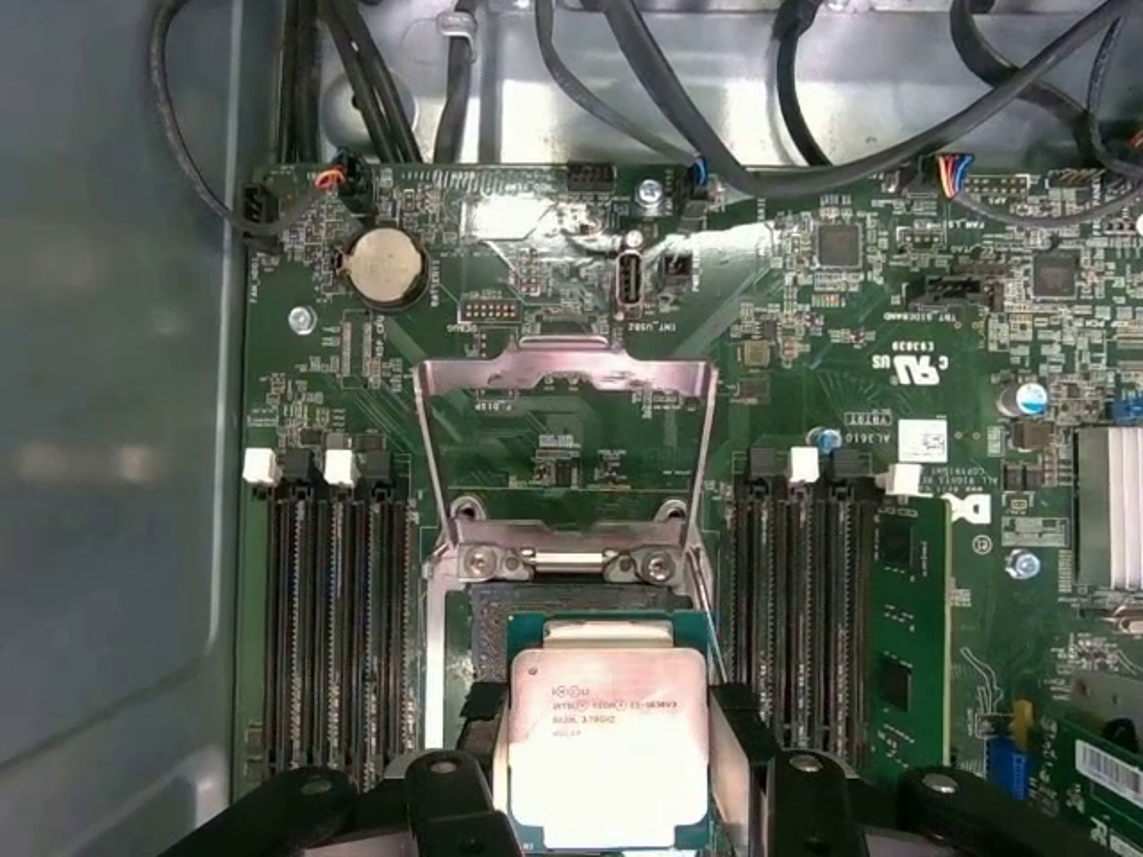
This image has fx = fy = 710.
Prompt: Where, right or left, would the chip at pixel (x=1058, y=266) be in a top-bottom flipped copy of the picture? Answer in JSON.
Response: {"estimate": "right"}

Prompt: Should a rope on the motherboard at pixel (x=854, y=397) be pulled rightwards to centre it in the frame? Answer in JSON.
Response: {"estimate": "no"}

